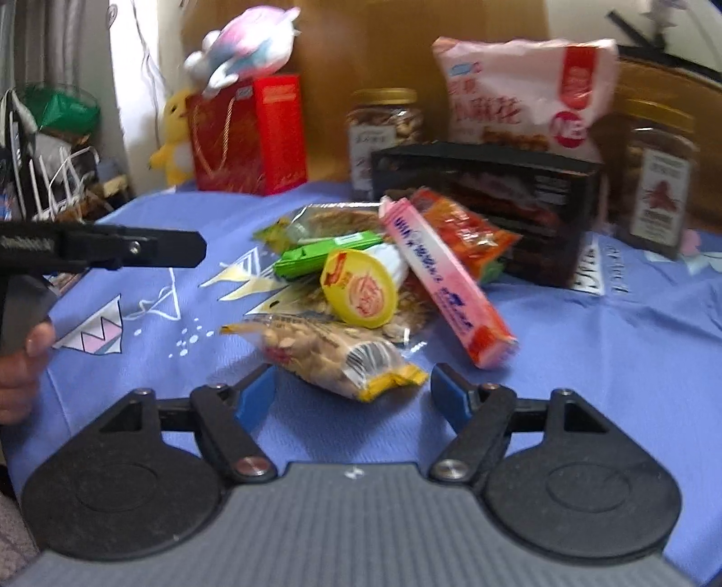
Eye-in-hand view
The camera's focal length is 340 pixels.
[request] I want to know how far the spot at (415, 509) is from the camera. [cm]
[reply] The camera is 4.5 centimeters from the spot at (415, 509).
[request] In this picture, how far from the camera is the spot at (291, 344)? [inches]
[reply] Around 5.5 inches.
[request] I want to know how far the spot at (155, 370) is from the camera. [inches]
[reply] 7.6 inches or so.
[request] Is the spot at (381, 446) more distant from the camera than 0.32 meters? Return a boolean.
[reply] false
